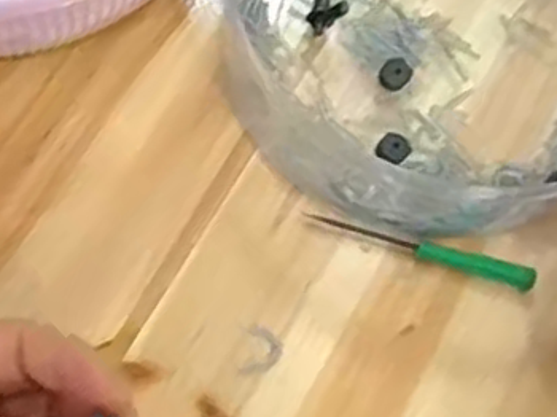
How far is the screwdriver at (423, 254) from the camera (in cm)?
39.4
